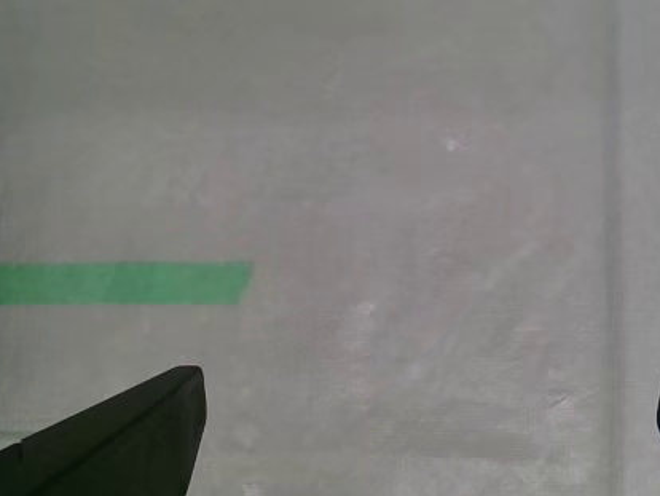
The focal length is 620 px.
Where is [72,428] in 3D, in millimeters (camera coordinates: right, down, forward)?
(-33, 23, 80)

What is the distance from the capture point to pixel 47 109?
29.4cm

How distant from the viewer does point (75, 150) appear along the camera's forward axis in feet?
0.956

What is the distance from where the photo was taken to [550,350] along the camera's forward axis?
264mm

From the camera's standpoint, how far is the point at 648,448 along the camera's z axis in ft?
0.846

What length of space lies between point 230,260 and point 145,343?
5.4 cm

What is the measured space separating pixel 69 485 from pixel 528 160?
0.790 ft

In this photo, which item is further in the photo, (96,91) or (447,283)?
(96,91)

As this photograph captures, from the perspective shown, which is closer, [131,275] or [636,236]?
[636,236]

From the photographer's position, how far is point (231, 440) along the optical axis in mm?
277

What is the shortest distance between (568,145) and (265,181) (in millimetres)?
136

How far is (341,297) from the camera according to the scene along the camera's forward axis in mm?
275

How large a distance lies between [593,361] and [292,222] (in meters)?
0.148

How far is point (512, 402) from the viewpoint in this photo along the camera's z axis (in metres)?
0.265

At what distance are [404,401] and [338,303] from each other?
5.2 centimetres

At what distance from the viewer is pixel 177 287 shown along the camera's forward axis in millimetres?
283

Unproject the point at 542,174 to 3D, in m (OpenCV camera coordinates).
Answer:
(0.094, -0.033, 0.268)

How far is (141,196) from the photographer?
28.7 cm

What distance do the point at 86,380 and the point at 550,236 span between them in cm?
21.9

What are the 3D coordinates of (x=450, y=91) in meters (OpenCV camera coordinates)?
(0.054, -0.069, 0.274)
